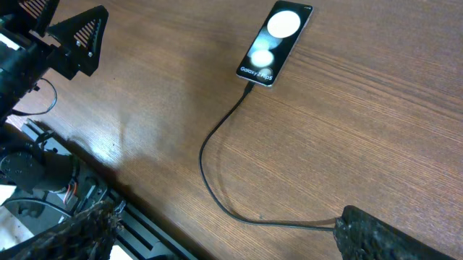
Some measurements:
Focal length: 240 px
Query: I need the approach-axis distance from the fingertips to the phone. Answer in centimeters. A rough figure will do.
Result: 35
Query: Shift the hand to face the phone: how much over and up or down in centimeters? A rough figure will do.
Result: right 7, up 3
